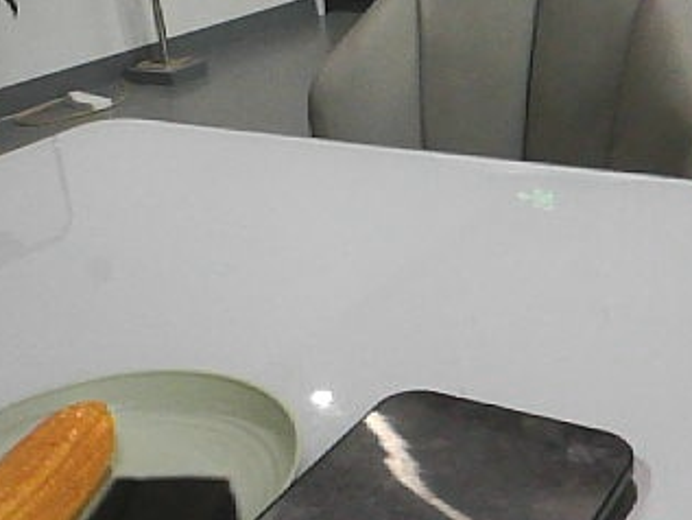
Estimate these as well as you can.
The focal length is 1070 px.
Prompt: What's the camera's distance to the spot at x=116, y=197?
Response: 100.6 centimeters

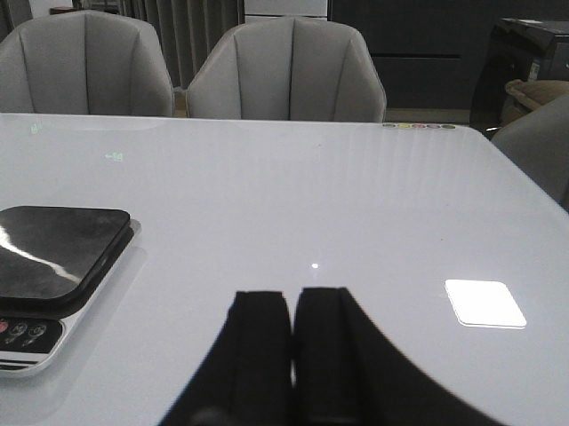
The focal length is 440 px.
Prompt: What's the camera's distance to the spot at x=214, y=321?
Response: 36.8 centimeters

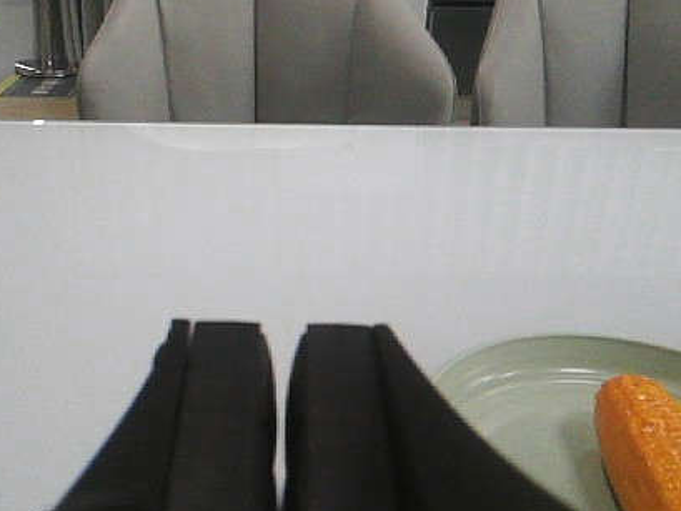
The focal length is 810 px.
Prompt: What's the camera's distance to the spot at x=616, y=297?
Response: 55.8 centimeters

